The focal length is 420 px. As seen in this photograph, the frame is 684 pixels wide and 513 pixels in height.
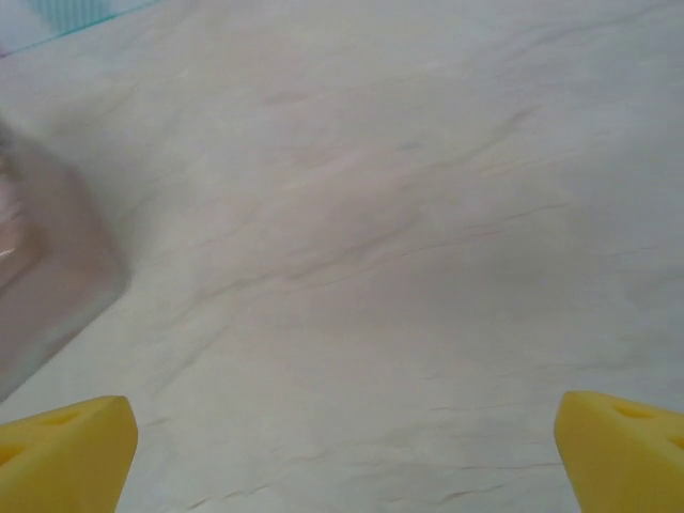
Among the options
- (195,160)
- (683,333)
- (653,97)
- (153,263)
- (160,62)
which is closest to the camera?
(683,333)

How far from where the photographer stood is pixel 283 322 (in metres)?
0.257

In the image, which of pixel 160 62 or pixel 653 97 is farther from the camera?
pixel 160 62

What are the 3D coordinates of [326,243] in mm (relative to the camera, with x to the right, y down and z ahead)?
(-7, -10, 269)

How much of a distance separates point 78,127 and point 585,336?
17.96 inches

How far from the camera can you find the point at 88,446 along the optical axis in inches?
3.09

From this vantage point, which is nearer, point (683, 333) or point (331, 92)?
point (683, 333)

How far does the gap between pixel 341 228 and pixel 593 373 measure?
0.157 meters

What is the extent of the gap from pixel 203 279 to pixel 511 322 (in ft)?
0.644

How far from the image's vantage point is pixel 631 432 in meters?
0.071

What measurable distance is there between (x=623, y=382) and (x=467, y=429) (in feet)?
0.243

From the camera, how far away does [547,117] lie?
0.255 m

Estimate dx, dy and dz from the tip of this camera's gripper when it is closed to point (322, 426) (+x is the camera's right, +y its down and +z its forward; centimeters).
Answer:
(-0.9, 5.6, 13.3)

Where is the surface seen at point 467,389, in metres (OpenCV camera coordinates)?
(0.066, 0.066, 0.211)

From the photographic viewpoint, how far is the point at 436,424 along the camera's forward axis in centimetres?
20.9

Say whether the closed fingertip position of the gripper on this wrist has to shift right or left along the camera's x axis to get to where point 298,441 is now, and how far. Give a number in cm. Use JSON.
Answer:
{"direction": "left", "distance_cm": 2.2}

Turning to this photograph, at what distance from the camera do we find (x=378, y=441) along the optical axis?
0.214m

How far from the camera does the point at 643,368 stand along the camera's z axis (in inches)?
7.51

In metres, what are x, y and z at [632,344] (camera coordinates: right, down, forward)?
(0.139, 0.041, 0.196)

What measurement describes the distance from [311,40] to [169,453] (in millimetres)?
325

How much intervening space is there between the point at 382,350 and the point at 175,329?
0.463ft

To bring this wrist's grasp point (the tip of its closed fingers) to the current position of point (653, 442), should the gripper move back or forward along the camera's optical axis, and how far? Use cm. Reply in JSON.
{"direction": "back", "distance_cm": 2.6}

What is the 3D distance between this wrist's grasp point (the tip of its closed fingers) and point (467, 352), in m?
0.142

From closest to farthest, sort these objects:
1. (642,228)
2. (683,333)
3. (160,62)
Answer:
(683,333) → (642,228) → (160,62)

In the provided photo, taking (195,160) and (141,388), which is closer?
(141,388)

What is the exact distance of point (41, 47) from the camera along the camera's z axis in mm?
494

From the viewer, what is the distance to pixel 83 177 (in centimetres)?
37.4
